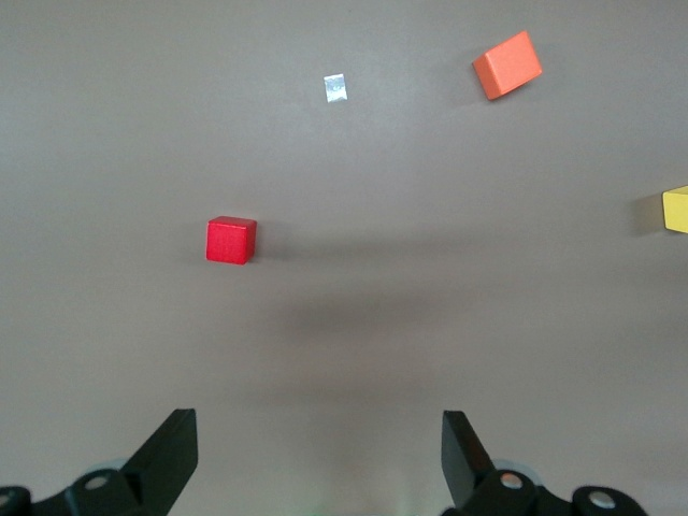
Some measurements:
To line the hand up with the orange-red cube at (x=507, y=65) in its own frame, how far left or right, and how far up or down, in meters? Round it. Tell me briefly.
Move the gripper 0.18 m right and 0.25 m up.
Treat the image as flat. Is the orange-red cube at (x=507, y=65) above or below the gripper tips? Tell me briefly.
In the image, the orange-red cube at (x=507, y=65) is above the gripper tips.
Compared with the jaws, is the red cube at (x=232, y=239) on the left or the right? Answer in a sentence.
Aligning the TCP with the red cube at (x=232, y=239) requires a shift to the left.
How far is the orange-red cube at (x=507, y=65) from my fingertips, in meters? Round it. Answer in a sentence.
Measured from the fingertips, the orange-red cube at (x=507, y=65) is 0.44 m away.
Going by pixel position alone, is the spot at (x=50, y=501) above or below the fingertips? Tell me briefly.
In the photo, the spot at (x=50, y=501) is below the fingertips.
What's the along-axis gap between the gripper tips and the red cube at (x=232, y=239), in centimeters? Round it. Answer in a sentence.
Along where the gripper points, the separation between its tips and the red cube at (x=232, y=239) is 35 cm.
